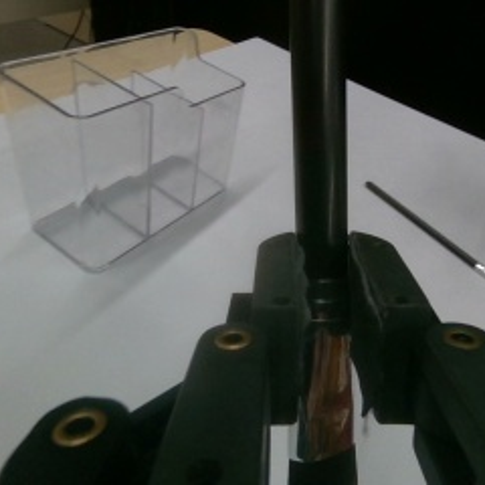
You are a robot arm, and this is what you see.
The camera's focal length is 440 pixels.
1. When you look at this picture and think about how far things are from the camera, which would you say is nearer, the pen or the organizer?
the organizer
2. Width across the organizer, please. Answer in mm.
130 millimetres
